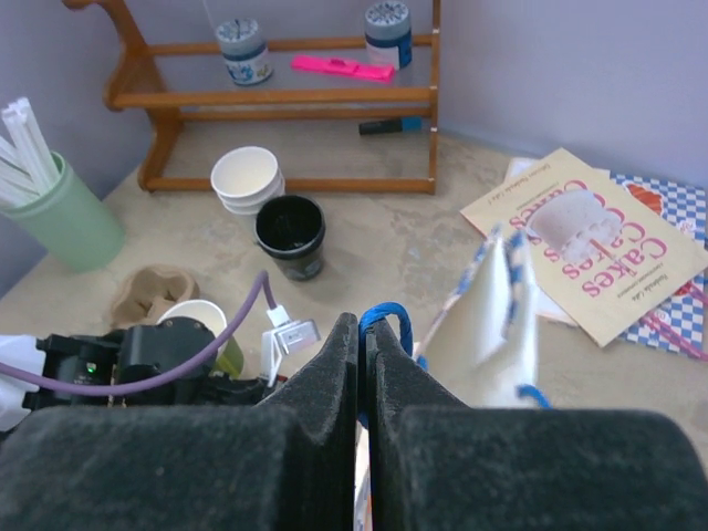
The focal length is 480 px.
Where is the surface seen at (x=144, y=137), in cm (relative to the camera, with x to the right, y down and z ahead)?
(-38.9, -23.7, 90.2)

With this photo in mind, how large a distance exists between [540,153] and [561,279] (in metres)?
0.24

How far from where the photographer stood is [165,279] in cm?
65.7

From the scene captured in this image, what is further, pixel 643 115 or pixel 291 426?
pixel 643 115

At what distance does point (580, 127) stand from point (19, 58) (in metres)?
0.81

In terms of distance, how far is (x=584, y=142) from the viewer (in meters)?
0.72

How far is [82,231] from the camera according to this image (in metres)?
0.71

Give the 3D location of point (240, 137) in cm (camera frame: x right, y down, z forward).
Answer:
(-20.4, -23.0, 87.6)

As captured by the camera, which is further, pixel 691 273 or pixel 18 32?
pixel 18 32

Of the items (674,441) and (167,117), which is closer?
(674,441)

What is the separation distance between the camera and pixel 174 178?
811mm

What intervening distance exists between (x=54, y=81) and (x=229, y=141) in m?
0.27

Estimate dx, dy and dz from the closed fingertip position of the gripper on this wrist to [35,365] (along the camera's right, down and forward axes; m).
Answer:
(-0.246, 0.059, 0.220)

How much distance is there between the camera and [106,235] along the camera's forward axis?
0.74 meters

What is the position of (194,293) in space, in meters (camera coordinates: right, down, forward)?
(-0.211, 0.037, 0.640)

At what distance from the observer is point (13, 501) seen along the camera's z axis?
0.03 m

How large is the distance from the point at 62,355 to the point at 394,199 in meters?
0.50

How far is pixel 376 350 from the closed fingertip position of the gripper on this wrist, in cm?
4.1

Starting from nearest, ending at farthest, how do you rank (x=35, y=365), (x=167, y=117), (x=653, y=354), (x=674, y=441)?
(x=674, y=441) → (x=35, y=365) → (x=653, y=354) → (x=167, y=117)

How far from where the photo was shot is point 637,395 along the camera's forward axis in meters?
0.55

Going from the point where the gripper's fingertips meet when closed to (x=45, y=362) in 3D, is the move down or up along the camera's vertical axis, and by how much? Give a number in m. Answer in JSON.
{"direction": "down", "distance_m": 0.059}

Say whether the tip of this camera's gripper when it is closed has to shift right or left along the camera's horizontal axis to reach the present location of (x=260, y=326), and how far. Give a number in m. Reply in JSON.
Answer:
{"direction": "left", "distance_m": 0.131}

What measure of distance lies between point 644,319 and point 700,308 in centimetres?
7.2

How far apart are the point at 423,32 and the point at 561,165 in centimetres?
28.7

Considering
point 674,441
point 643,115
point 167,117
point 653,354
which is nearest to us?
point 674,441

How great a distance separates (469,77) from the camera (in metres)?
0.74

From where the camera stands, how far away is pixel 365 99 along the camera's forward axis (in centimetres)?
66.0
